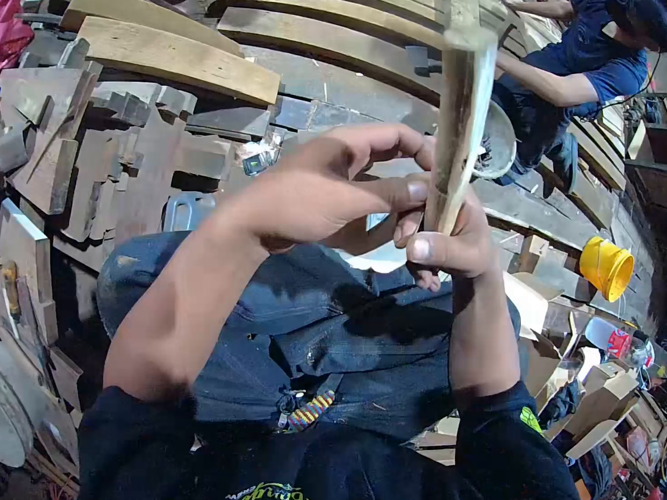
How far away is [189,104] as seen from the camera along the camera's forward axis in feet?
1.929

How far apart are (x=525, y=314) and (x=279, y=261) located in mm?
629

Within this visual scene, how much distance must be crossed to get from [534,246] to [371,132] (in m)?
1.158

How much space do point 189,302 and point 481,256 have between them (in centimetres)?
21.5

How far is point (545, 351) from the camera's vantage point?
52.3 cm

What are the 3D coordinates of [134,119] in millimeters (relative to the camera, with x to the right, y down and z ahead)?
(-375, -255, 386)

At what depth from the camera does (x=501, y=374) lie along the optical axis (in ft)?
0.814

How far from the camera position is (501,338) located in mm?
243

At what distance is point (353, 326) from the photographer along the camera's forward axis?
15.58 inches

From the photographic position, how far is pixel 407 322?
1.265 ft

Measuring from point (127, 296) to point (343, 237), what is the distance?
209 millimetres

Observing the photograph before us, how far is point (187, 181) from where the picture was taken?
2.287ft

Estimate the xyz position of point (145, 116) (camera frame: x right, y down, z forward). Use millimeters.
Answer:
(-373, -275, 418)

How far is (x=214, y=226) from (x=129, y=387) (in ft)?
0.534

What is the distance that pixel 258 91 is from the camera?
72.7 cm

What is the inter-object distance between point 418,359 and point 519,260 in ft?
3.081

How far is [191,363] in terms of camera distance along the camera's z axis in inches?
8.08

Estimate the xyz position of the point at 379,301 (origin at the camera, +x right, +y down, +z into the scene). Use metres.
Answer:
(0.070, 0.077, 0.408)
